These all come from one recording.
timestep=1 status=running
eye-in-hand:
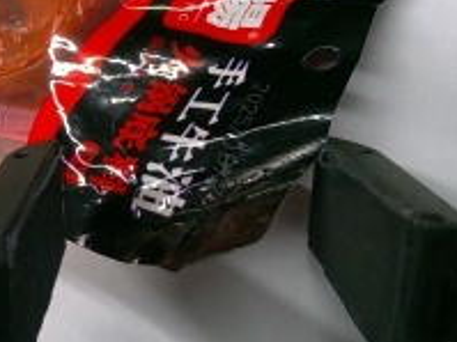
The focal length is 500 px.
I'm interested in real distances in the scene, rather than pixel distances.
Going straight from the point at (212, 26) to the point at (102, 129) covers 4.0 centimeters.
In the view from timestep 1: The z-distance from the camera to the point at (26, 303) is 7.2 centimeters.
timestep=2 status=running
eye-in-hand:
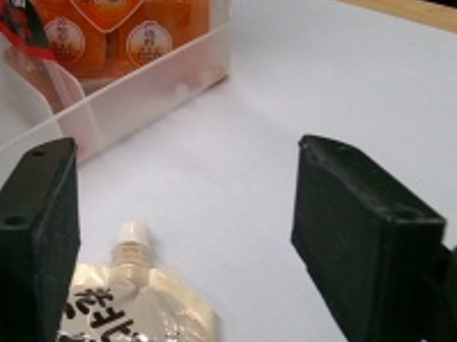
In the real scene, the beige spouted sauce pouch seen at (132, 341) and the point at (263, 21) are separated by 33.8 centimeters, point to point.
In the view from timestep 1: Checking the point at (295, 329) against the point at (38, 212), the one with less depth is the point at (38, 212).
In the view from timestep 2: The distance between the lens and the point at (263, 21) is 47.3 centimeters.
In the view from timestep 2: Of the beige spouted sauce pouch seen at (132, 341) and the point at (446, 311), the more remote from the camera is the beige spouted sauce pouch seen at (132, 341).
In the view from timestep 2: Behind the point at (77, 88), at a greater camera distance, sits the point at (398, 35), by 12.5 centimeters.
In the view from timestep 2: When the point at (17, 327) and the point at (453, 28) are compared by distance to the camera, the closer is the point at (17, 327).
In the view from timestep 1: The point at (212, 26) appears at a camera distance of 12.8 centimeters.
